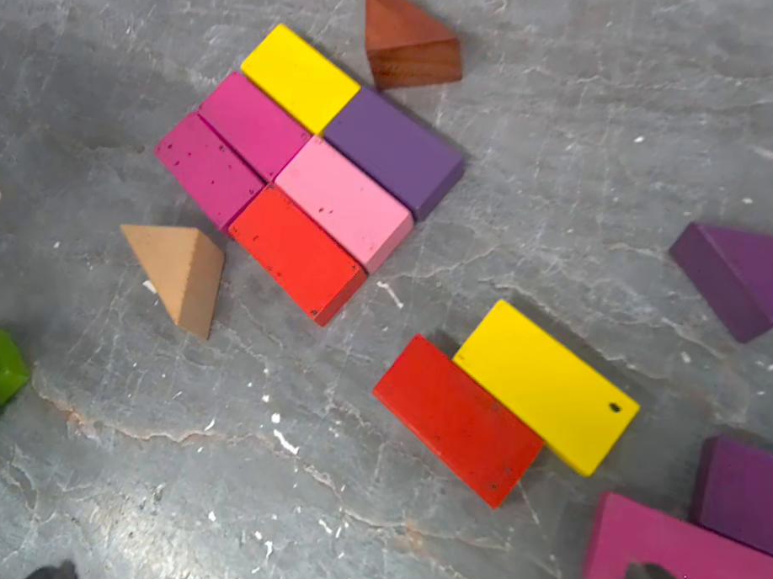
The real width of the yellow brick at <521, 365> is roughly 3.0 cm.
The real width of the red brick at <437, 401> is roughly 2.9 cm.
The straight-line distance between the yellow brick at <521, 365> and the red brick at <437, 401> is 3.4 cm.
